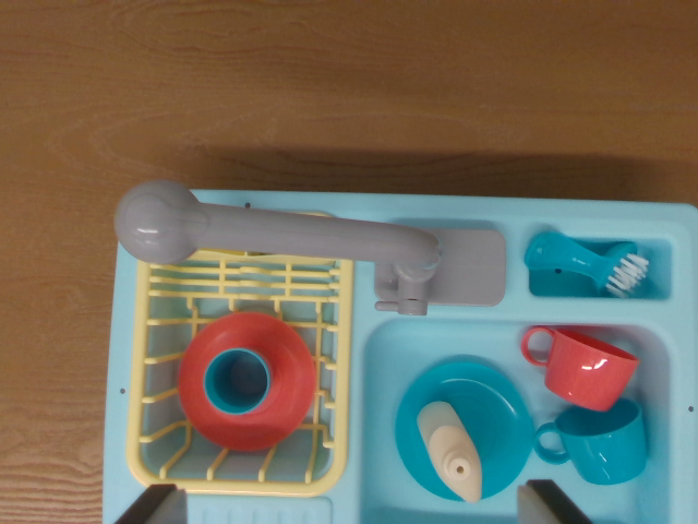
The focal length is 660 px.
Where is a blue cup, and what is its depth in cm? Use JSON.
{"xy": [604, 442], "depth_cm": 43.3}
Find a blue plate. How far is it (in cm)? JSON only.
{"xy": [491, 408], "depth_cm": 48.6}
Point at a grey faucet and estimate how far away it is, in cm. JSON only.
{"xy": [164, 224], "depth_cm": 24.7}
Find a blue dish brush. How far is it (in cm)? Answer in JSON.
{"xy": [616, 272], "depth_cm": 44.9}
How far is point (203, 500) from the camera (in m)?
0.435
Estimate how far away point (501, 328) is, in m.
0.494
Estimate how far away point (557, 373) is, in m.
0.460
